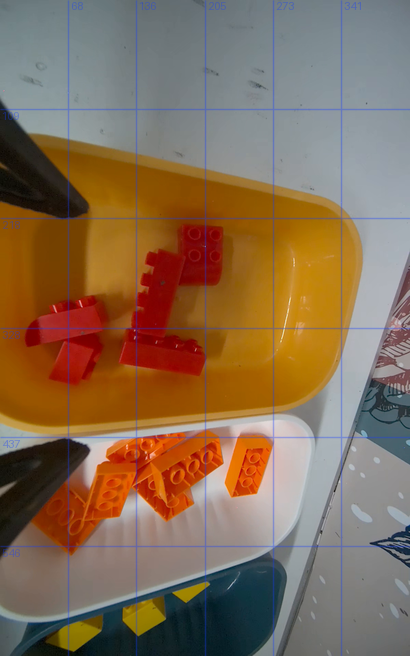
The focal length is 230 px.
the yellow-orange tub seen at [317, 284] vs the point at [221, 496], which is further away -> point at [221, 496]
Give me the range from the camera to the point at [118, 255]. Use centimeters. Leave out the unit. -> 18.7
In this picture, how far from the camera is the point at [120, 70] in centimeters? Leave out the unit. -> 16.1
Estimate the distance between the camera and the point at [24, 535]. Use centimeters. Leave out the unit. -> 19.4
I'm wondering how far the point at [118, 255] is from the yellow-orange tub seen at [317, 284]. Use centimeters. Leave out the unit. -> 16.3
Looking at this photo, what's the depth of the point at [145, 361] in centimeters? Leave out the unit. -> 18.2
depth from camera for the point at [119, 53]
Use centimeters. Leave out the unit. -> 15.9
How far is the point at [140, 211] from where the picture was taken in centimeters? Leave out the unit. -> 18.2
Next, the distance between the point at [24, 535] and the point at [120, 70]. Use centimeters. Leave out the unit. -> 36.8
